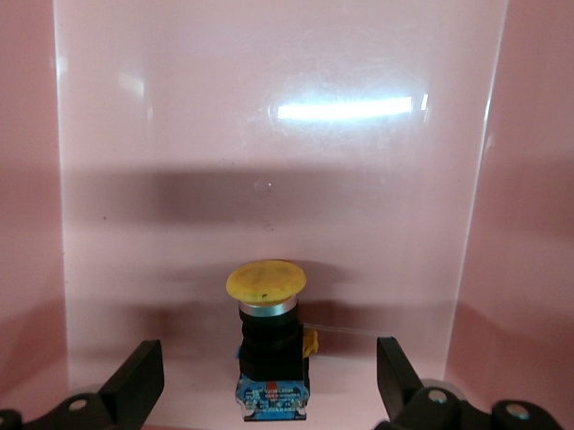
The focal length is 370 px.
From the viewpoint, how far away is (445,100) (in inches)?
6.79

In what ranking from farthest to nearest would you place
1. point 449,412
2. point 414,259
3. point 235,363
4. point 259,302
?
point 235,363 → point 414,259 → point 259,302 → point 449,412

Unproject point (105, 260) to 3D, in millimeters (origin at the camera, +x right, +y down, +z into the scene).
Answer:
(-101, 25, 204)

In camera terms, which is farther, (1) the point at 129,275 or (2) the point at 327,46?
(1) the point at 129,275

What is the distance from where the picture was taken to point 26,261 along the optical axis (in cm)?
18.7

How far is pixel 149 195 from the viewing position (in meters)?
0.194

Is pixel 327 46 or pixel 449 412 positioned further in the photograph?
pixel 327 46

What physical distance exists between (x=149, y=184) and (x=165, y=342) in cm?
9.1

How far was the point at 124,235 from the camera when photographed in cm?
20.0

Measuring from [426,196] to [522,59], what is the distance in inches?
2.77

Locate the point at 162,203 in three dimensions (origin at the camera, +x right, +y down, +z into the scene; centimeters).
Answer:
(-6.6, -0.6, 19.4)

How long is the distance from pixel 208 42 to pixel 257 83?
0.030 meters

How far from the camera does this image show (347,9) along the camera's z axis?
0.551 feet

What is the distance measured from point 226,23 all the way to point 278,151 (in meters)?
0.066

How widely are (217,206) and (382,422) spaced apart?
132 millimetres

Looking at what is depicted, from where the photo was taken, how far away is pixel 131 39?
178mm

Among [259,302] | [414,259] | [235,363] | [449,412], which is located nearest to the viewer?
[449,412]

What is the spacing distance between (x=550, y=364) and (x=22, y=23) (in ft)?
0.854

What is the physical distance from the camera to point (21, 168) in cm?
17.9

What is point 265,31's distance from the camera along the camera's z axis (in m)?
0.173

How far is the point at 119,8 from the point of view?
176 millimetres

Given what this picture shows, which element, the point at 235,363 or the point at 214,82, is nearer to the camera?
the point at 214,82

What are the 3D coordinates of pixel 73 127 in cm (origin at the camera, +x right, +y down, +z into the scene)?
(-11.0, -4.5, 19.0)
